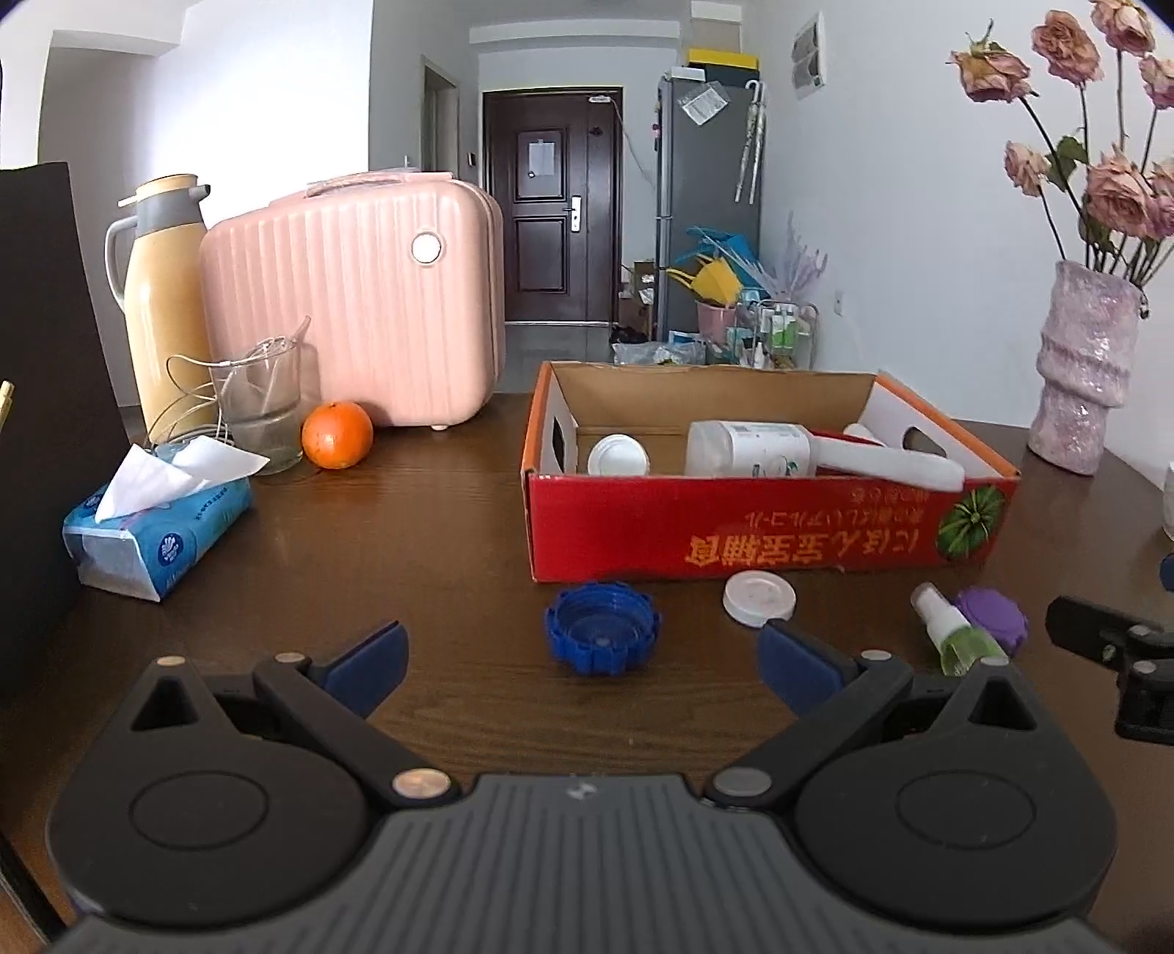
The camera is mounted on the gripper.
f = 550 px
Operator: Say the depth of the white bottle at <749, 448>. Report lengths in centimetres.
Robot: 34.0 centimetres
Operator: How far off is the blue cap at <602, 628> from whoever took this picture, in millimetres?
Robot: 274 millimetres
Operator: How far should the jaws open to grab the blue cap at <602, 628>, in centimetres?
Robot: 5.5 centimetres
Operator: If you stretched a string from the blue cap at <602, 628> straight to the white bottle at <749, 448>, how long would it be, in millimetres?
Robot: 152 millimetres
